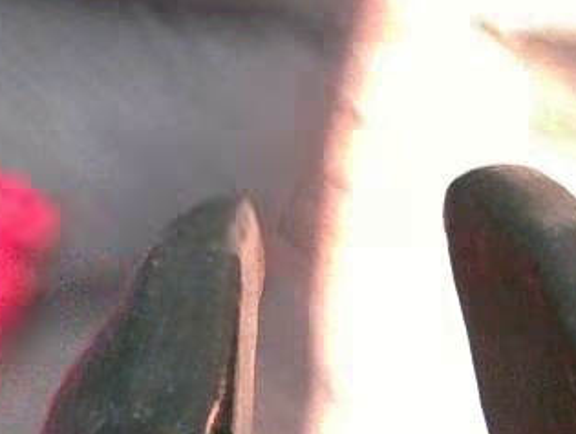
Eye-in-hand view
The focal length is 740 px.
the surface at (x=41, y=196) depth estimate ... 453 mm.
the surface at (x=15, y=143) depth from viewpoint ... 446 mm.
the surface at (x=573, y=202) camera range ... 85 mm.
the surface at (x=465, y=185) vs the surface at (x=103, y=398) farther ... The surface at (x=465, y=185).
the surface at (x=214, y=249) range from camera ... 75 mm.
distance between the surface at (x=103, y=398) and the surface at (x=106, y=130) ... 401 mm.
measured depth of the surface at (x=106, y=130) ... 445 mm.
